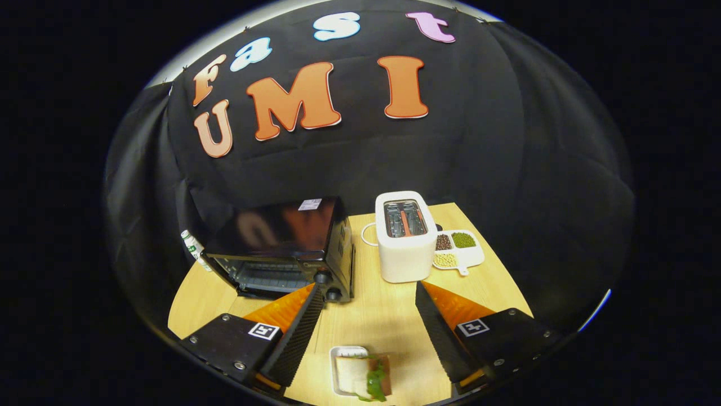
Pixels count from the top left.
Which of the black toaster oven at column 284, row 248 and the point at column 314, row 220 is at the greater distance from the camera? The point at column 314, row 220, it's more distant.
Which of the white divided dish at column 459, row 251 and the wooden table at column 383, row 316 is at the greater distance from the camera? The white divided dish, it's more distant.
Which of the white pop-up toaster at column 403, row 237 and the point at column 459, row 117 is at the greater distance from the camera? The point at column 459, row 117, it's more distant.
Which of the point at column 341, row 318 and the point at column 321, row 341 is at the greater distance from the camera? The point at column 341, row 318, it's more distant.
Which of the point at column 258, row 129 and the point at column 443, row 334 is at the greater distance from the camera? The point at column 258, row 129, it's more distant.
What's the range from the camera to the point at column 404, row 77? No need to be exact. 460mm.
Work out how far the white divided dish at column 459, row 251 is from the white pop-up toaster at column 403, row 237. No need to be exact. About 211mm.
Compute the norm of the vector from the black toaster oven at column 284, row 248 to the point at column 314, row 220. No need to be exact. The distance is about 91mm.
